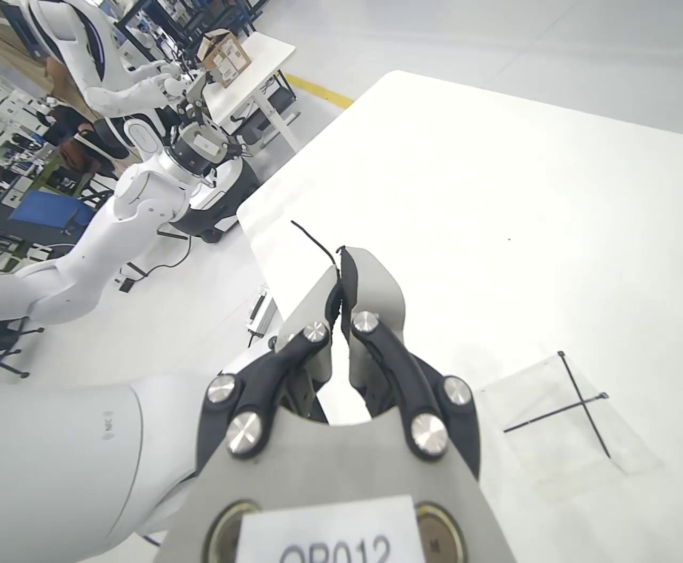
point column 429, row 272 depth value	37.0 centimeters
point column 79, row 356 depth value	229.7 centimeters
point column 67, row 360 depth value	238.8 centimeters
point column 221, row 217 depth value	179.1 centimeters
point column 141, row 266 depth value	244.5 centimeters
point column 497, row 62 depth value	131.4 centimeters
